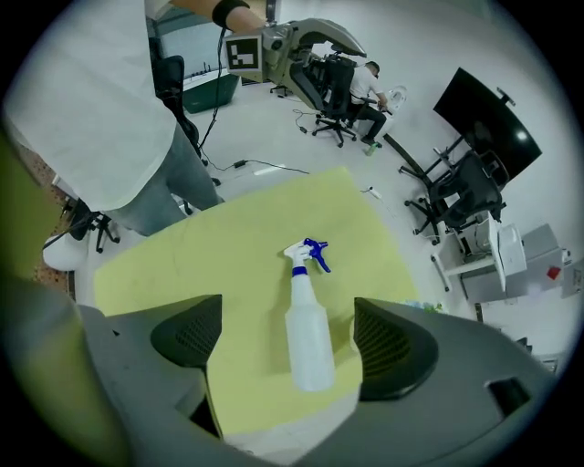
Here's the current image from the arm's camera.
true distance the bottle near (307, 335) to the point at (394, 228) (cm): 152.0
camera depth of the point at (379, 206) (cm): 131.2
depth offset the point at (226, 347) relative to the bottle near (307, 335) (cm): 3.3
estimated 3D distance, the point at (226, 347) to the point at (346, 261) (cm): 34.2
